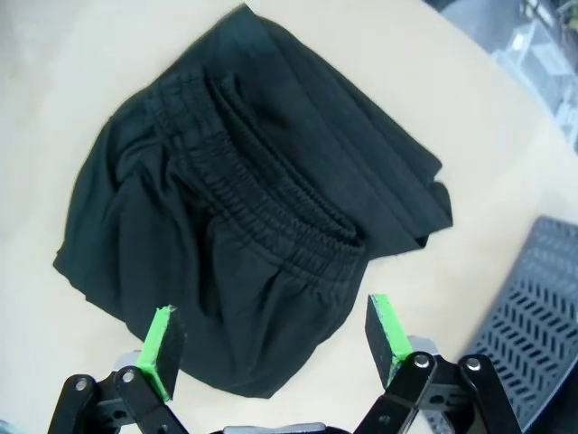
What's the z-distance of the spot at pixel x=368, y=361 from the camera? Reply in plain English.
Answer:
About 289 mm from the camera.
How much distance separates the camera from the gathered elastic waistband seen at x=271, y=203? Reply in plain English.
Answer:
Roughly 198 mm from the viewpoint.
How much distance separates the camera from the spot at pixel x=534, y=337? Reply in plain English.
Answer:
235 mm, roughly.
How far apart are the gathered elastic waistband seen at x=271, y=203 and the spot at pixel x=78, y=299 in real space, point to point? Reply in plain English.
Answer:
I get 181 mm.
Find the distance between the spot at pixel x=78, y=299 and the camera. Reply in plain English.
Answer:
Close to 227 mm.
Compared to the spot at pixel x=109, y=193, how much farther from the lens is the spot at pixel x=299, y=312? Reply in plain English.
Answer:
That's about 38 mm.
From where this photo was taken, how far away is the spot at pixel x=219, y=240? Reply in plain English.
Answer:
About 201 mm.
